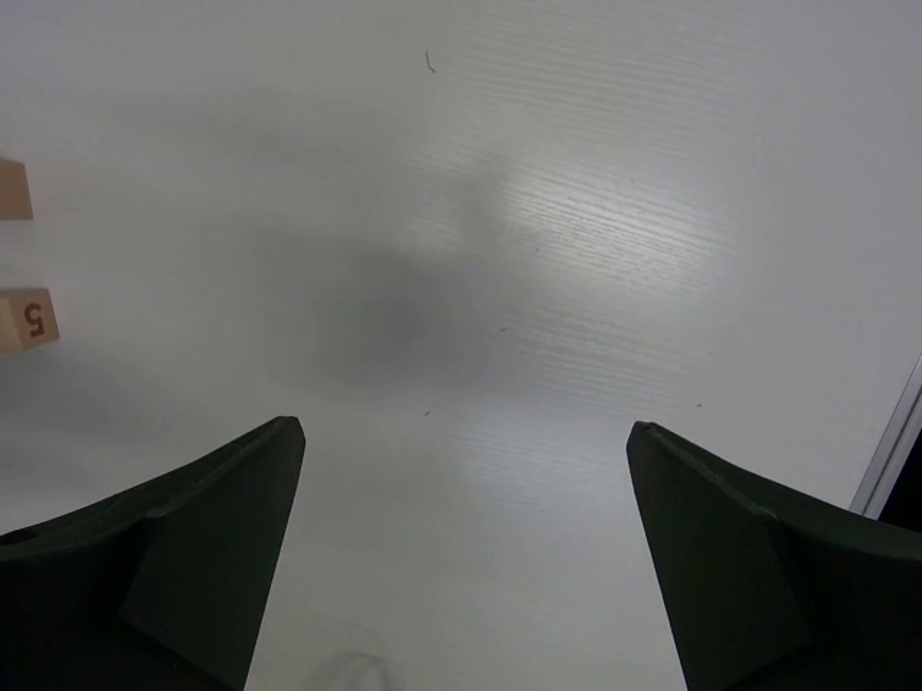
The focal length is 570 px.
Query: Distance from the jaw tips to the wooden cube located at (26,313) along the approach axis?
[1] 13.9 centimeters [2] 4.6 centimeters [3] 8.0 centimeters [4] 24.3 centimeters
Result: [1] 13.9 centimeters
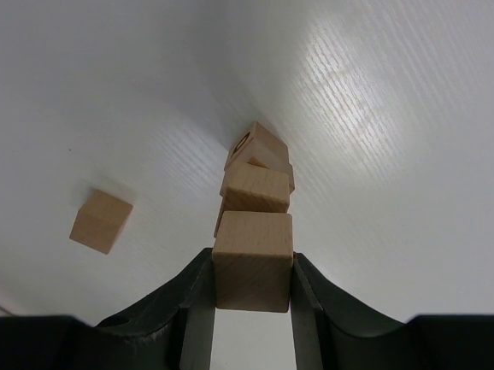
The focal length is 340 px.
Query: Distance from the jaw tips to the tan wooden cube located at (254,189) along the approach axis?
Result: 2.4 centimeters
